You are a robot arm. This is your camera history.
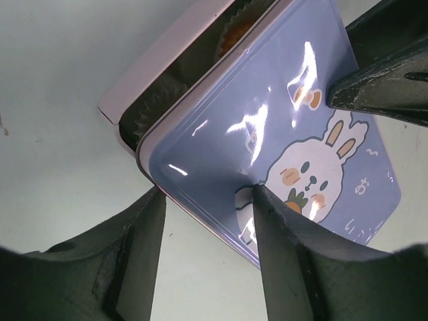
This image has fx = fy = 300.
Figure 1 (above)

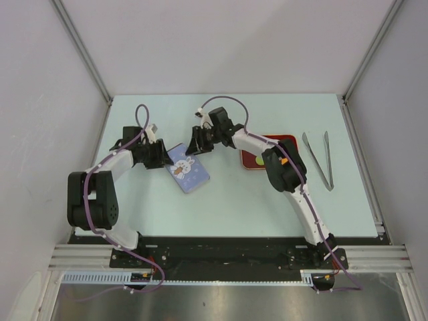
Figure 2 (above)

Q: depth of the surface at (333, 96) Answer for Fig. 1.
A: About 14.6 centimeters from the camera.
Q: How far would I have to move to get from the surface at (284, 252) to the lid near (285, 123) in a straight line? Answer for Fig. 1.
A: roughly 7.6 centimeters
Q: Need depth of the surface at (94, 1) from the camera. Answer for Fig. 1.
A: Looks like 14.0 centimeters.
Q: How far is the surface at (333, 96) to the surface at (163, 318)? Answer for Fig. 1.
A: approx 19.0 centimeters
